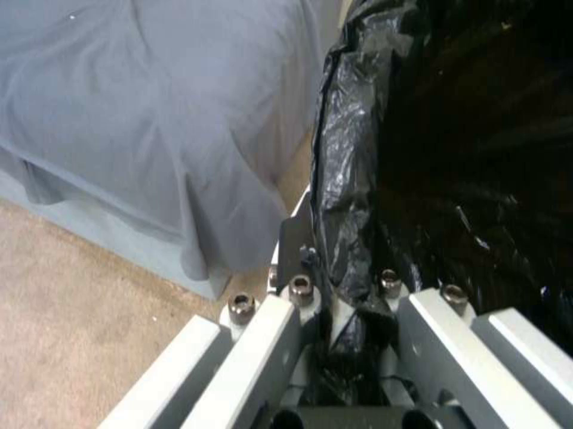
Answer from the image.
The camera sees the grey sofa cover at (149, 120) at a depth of 0.293 m.
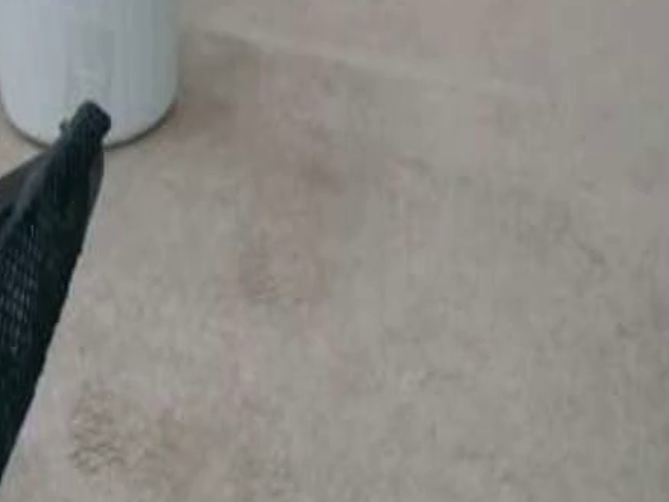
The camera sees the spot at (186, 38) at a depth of 1.022 m.
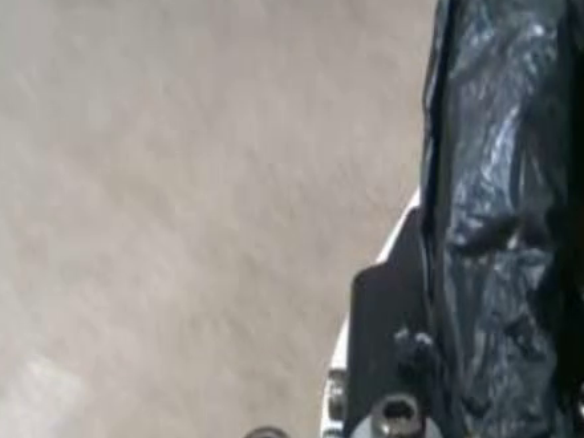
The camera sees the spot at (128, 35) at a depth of 0.646 m.
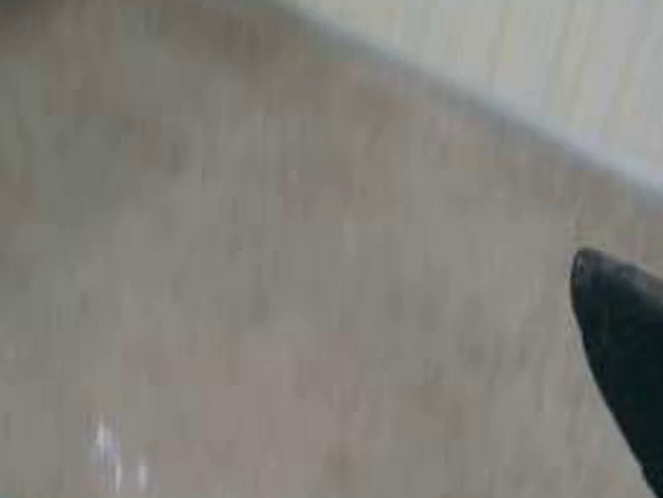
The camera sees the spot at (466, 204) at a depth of 0.634 m.
